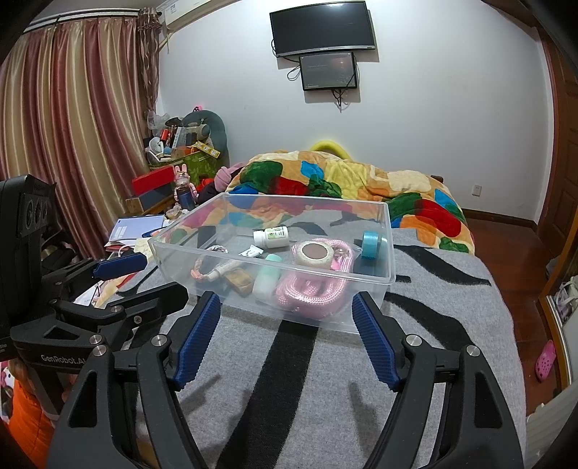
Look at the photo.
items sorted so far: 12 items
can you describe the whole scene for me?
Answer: it's an indoor room with a table covered in a grey cloth with black stripes, and a clear bin of assorted small things sits on top. behind it there's a bright multicoloured cloth, a pile of clutter, and two dark screens mounted on a pale wall. long striped curtains hang on the left and the floor on the right is dark wood.
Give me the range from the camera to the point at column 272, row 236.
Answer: 0.313 m
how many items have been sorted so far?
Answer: 12 items have been sorted so far.
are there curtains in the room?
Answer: yes, on the left
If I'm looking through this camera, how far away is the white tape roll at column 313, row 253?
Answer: 0.227 m
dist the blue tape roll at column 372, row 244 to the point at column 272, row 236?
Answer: 0.136 m
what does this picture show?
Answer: a black gripper is reaching over a cloth-covered table toward a clear plastic bin with a handful of small items in it.
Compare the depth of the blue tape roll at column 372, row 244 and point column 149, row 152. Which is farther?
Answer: Point column 149, row 152
